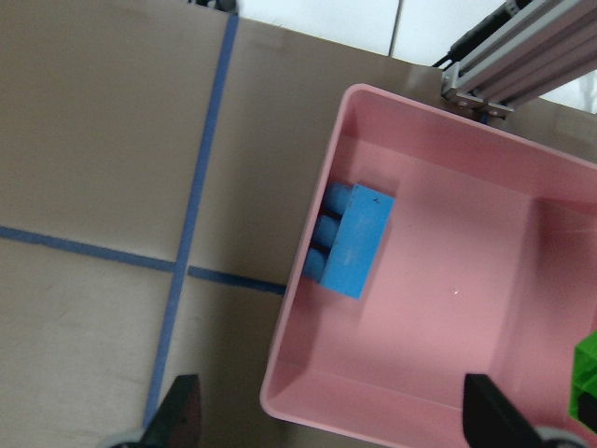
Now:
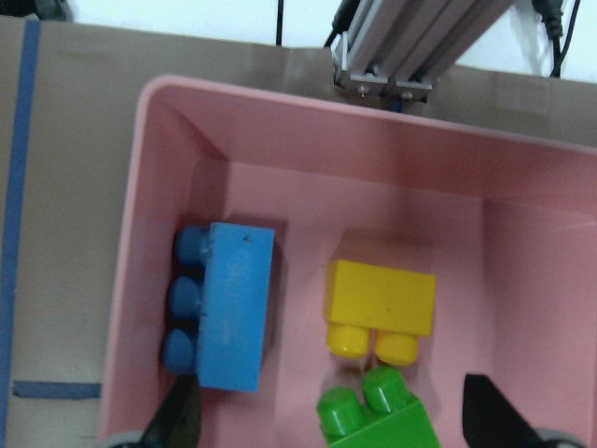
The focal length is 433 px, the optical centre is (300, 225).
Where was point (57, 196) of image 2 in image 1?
[141, 115]
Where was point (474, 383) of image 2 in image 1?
on the gripper
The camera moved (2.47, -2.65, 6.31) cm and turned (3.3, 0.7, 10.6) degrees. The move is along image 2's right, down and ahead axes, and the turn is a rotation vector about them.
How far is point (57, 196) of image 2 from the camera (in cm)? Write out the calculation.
Match in image 1: (141, 115)
Lens distortion: small
With the camera's turn undone = (141, 115) rotated by (-3.3, -0.7, -10.6) degrees = (122, 172)
Disparity in x = 122 - 57 = 65 px
Pixels from centre = 122 - 300 = -178 px
Depth = (focal length × move right - pixels from centre × move ahead) / disparity = (433 × 2.47 - (-178) × 6.31) / 65 = (1069.51 - (-1123.18)) / 65 = 2192.69 / 65 = 33.7 cm
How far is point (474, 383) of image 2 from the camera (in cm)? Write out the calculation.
Match in image 1: it moves with the camera, so can't triangulate
Estimated depth ≈ 13.6 cm
